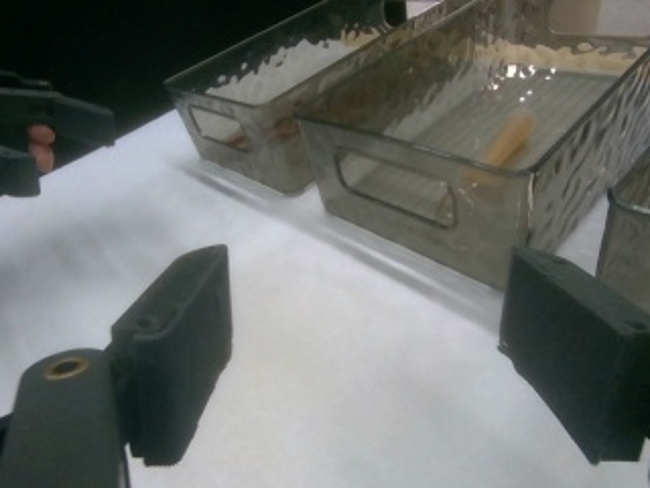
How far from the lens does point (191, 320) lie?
0.073 m

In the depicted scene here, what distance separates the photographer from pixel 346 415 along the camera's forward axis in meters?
0.200

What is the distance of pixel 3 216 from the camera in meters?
0.427

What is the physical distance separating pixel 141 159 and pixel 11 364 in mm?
244

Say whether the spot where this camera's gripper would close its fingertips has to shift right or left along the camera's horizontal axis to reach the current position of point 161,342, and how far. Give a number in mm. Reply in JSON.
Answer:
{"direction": "left", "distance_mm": 33}

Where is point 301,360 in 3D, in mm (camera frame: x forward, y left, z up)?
(228, 12, -60)

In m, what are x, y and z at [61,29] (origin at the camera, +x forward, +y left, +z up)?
(0.546, 0.327, 0.267)

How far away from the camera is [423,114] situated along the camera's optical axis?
1.183 feet

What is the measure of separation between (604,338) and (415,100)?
12.13 inches

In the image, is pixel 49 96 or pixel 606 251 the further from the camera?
pixel 49 96

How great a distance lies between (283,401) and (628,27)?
1.242ft

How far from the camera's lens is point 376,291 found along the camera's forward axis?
0.252 meters

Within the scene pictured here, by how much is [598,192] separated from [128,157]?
0.428 metres

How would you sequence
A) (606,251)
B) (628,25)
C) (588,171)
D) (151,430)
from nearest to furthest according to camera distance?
1. (151,430)
2. (606,251)
3. (588,171)
4. (628,25)

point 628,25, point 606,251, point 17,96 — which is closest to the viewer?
point 606,251

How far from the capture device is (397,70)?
12.62 inches

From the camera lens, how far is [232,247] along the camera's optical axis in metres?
0.314

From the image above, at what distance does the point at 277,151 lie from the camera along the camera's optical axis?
0.318 meters

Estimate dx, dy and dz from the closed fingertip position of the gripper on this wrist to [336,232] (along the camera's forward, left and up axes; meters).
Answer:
(0.187, 0.002, 0.014)

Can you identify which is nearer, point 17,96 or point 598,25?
point 17,96

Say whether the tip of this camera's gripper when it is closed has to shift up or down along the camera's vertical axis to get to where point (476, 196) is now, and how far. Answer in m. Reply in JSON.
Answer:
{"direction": "up", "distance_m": 0.028}

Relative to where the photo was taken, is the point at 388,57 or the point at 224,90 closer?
the point at 388,57

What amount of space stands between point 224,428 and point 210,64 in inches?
12.84

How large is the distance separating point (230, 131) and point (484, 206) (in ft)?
0.729

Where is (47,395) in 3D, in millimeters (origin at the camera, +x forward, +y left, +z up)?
(56, 36, -19)

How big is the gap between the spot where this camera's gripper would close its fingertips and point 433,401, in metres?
0.112

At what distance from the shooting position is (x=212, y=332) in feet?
0.268
